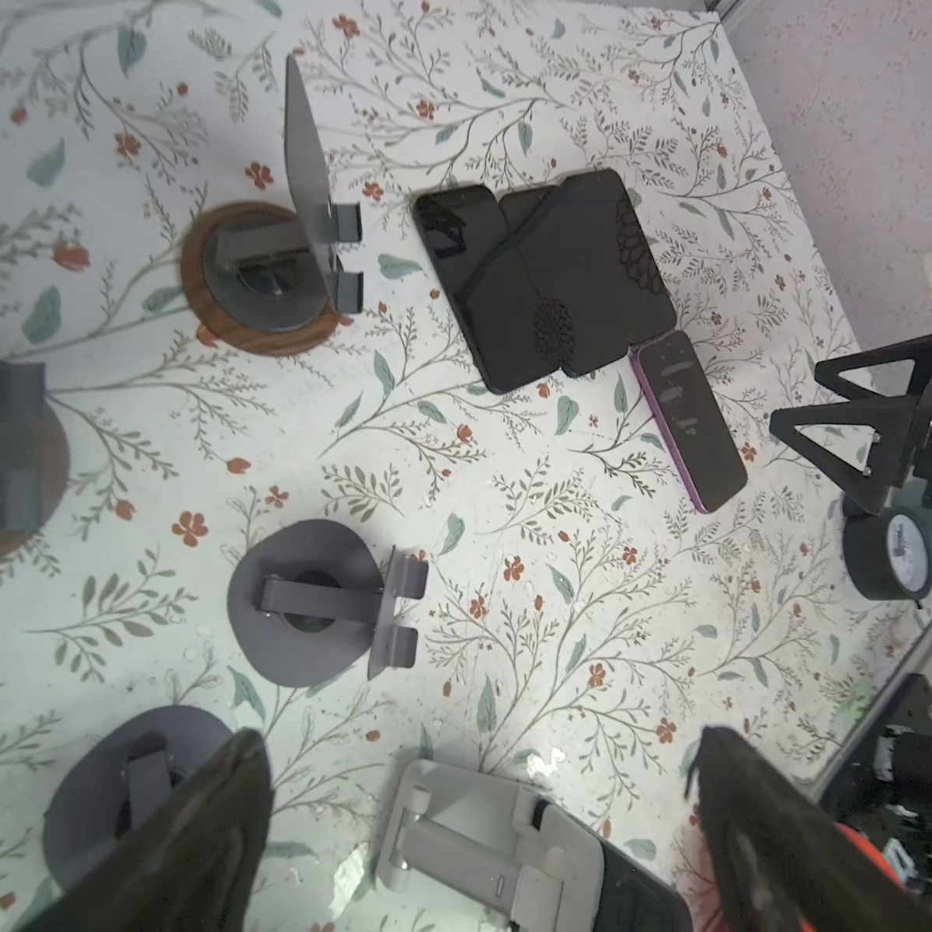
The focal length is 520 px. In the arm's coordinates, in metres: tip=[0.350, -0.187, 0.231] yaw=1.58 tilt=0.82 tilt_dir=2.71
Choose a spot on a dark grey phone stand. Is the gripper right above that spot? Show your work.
Dark grey phone stand: at (310, 593)
Going straight down, the gripper lands at: (317, 659)
Error right in the image ≈ -0.008 m
Error up in the image ≈ 0.033 m
Image right, in the arm's axes = (cos(yaw), sin(yaw)) = (cos(1.58), sin(1.58)) = (-0.009, 1.000)
Image up, in the arm's axes = (-sin(yaw), cos(yaw)) = (-1.000, -0.009)
Move = error right * image right + error up * image up = -0.008 * (-0.009, 1.000) + 0.033 * (-1.000, -0.009) = (-0.033, -0.008) m
Target = tip + move = (0.350, -0.187) + (-0.033, -0.008) = (0.317, -0.195) m
Length of the move = sqrt((-0.033)^2 + (-0.008)^2) = 0.034 m
Lined up (within 0.02 m)? 0.034 >= 0.02, so no
